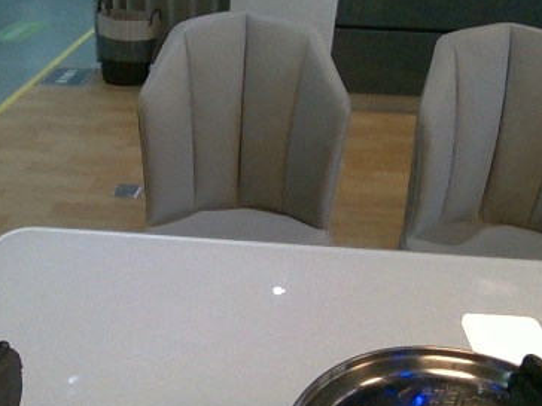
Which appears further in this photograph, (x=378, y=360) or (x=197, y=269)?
(x=197, y=269)

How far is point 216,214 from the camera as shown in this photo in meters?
1.55

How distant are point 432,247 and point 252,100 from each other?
0.56 m

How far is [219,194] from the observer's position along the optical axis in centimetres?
155.5

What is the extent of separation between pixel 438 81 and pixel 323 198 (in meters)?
0.36

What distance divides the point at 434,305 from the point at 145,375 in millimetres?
360

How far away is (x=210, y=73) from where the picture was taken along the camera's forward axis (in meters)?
1.42

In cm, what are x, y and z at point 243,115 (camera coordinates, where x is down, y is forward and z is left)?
(-21.4, 147.9, 7.0)

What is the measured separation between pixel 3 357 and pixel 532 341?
701mm

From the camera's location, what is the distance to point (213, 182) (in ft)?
5.03

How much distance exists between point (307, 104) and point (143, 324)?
866 mm

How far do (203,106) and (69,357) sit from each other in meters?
0.93

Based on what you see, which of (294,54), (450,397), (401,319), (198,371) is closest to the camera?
(450,397)

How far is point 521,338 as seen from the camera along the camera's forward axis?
691mm

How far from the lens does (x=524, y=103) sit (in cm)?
143.3

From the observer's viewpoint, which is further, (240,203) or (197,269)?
(240,203)

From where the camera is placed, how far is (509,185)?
1.51 meters

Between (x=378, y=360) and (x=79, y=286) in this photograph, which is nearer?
(x=378, y=360)

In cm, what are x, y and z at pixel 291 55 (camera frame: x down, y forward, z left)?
(-33.5, 139.8, -4.3)

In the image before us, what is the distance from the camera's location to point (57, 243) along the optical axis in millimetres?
808

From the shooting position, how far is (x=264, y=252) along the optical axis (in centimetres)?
82.0

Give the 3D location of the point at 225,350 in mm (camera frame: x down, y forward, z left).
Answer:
(160, 635, 49)

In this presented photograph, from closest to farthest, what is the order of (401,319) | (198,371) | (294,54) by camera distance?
(198,371)
(401,319)
(294,54)
